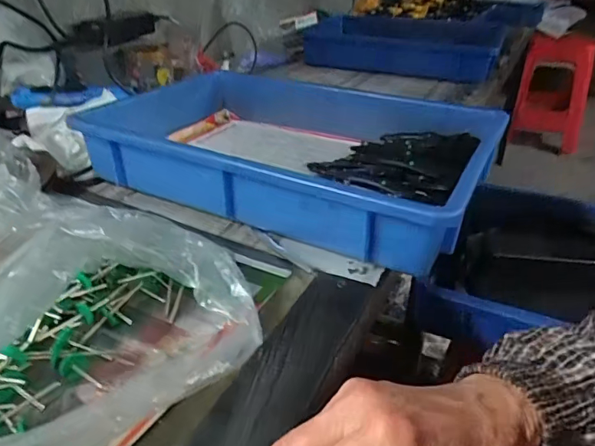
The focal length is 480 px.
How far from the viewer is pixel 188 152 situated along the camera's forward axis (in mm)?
465

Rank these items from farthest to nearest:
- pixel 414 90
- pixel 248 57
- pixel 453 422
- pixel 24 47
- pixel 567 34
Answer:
pixel 567 34, pixel 248 57, pixel 414 90, pixel 24 47, pixel 453 422

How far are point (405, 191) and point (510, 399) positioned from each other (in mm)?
286

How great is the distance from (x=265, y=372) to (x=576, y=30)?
2.394 m

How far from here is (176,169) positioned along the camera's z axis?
0.497 m

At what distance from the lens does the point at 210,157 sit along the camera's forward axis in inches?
17.81

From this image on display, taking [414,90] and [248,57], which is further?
[248,57]

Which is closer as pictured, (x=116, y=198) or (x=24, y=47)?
(x=116, y=198)

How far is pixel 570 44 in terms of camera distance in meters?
2.113

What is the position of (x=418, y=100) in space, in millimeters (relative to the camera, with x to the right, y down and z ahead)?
(159, -161, 624)

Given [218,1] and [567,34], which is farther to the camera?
[567,34]

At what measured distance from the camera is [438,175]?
19.68 inches

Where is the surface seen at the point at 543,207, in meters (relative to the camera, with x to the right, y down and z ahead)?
(0.336, -0.021, 0.650)

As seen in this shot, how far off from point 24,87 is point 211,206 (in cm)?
41.3

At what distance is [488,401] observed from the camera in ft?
0.743

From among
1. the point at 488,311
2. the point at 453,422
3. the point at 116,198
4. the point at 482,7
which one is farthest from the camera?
the point at 482,7

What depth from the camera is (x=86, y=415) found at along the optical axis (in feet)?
0.850

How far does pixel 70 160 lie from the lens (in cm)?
61.5

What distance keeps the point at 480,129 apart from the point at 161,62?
57.7 cm

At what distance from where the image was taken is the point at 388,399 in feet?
0.673

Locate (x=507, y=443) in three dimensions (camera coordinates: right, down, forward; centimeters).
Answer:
(9.2, 9.7, 20.9)

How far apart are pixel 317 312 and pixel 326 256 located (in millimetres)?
88

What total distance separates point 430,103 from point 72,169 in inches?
18.55
